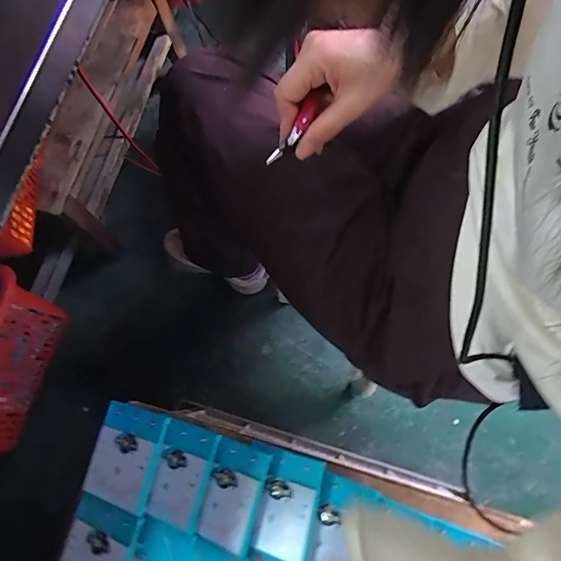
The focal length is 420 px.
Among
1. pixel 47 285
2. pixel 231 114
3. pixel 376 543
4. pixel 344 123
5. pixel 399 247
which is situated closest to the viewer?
pixel 376 543

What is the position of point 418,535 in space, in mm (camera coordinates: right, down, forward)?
(89, 164, 270)

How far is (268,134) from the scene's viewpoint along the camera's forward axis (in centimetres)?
46.9

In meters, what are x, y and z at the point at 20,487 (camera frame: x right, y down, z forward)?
(-0.551, 0.440, 0.877)

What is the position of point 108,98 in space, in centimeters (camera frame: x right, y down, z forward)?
(-33.6, -35.6, 81.1)

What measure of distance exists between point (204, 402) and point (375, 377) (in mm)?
560

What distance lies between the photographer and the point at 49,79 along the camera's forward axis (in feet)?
1.020

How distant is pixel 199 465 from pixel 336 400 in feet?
1.629

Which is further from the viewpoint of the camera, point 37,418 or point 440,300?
point 37,418

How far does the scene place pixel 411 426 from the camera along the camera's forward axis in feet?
3.044

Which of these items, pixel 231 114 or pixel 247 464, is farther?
pixel 247 464

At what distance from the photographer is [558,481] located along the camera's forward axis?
34.46 inches

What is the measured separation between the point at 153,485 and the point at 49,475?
56.6cm

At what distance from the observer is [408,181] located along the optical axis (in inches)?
16.87

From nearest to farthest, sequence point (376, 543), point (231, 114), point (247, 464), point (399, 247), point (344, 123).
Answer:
point (376, 543) < point (344, 123) < point (399, 247) < point (231, 114) < point (247, 464)

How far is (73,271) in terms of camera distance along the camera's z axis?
3.175ft

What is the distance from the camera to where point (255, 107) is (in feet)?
1.476

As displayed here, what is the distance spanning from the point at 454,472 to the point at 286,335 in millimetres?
468

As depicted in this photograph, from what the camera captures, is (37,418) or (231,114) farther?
(37,418)

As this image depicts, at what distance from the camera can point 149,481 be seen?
50.5 cm

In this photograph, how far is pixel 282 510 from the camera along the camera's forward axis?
48.7cm

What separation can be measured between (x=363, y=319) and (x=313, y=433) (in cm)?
59.6

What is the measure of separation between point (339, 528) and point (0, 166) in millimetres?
486
